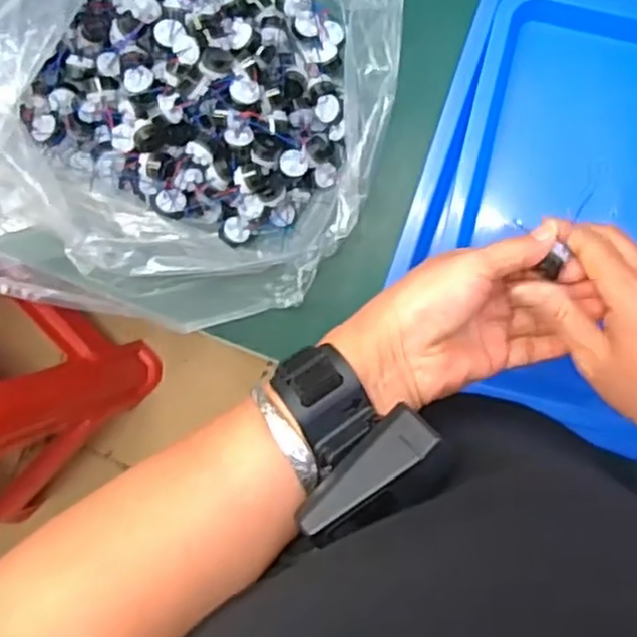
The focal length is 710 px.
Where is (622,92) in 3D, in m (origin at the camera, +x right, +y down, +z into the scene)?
(0.259, -0.192, 0.550)

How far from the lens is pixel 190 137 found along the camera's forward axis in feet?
1.750

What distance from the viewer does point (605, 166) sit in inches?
22.37

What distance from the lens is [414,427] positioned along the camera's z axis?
0.325 m

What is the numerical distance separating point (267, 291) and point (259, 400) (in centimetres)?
21.9

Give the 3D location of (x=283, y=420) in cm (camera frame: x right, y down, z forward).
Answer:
(-1.4, 4.3, 34.5)

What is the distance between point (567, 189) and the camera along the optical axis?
577 millimetres

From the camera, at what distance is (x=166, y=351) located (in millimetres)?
1421

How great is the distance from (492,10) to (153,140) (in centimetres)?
28.0

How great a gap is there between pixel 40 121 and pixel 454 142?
31.5 centimetres

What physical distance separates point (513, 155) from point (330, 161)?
0.514ft

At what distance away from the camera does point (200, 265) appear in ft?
1.791

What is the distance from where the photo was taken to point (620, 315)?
0.367 metres

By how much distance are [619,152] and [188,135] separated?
357mm

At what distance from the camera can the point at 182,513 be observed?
12.74 inches

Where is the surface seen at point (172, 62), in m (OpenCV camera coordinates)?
(-0.106, -0.189, 0.506)

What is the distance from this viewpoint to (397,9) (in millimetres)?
497
